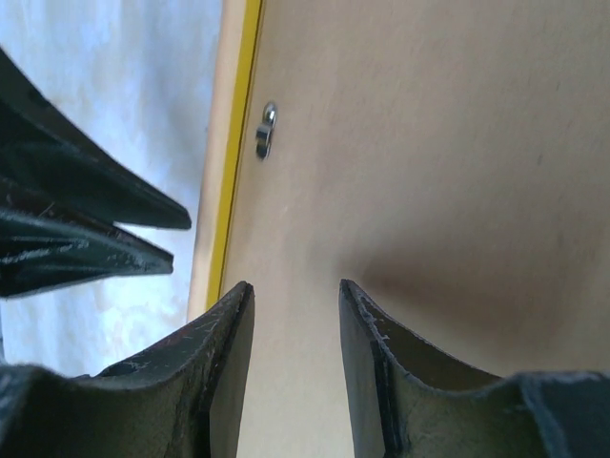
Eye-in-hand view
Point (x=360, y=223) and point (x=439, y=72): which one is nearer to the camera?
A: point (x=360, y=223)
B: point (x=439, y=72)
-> B
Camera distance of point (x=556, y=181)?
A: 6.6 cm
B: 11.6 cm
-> B
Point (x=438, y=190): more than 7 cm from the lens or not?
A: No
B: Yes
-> B
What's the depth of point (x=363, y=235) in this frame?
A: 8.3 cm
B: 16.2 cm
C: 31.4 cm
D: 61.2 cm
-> B
